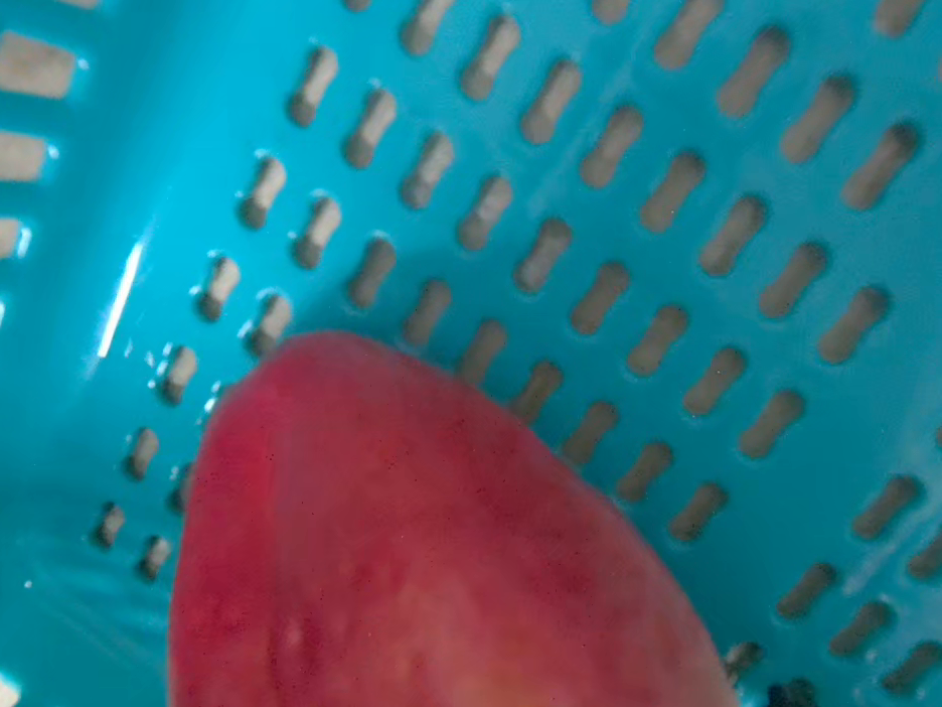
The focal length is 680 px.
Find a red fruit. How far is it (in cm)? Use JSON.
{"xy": [440, 591], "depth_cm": 6.6}
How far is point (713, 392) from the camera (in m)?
0.091
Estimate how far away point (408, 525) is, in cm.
7.0
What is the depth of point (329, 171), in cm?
9.2
